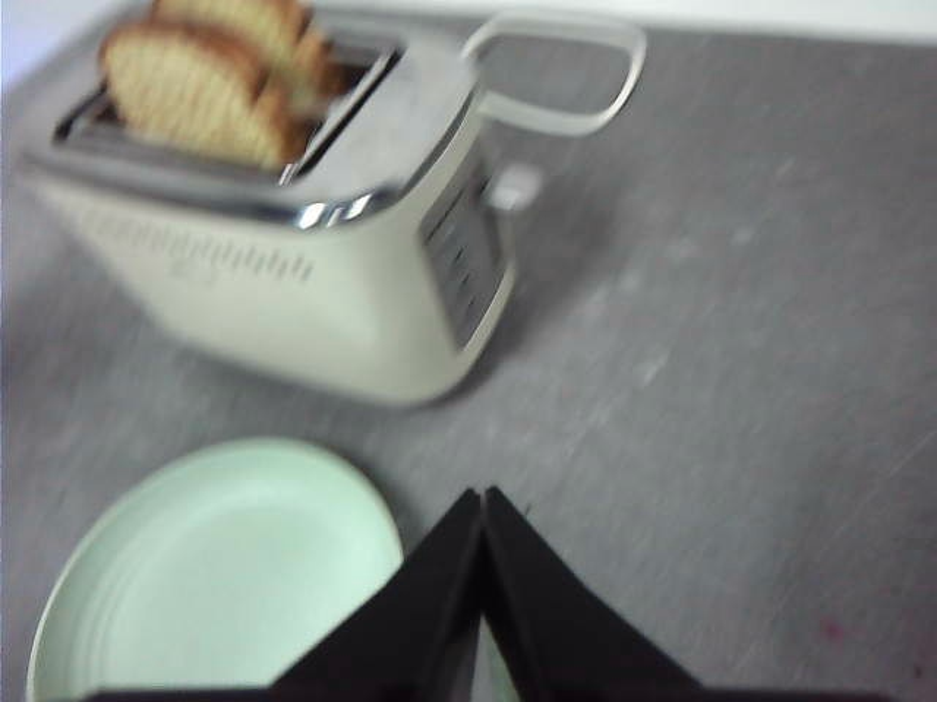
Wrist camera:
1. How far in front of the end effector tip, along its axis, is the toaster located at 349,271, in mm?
192 millimeters.
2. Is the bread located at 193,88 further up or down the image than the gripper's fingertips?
In the image, the bread located at 193,88 appears further up.
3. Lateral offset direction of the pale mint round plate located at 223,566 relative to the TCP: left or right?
Left, judging by the image.
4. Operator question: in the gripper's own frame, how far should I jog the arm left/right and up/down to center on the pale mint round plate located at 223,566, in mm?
You'd move 147 millimeters to the left and 180 millimeters down.
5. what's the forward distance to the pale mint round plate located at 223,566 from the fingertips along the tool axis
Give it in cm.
20.3 centimeters in the pointing direction.
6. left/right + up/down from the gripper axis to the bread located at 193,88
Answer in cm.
In the end effector's frame, pointing the fingers straight at the bread located at 193,88 calls for a shift of 13.2 centimeters to the left and 7.4 centimeters up.
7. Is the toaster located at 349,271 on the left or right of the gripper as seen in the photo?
Easy: left.
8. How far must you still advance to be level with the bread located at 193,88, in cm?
22.3 centimeters forward.
